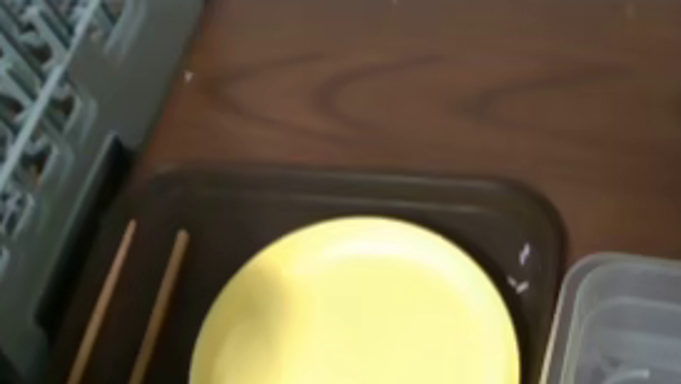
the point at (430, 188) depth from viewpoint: 516 millimetres
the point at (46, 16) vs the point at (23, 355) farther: the point at (46, 16)
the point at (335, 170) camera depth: 539 millimetres
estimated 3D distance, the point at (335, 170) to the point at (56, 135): 186 millimetres
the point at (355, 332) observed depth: 478 millimetres
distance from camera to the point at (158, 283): 530 millimetres
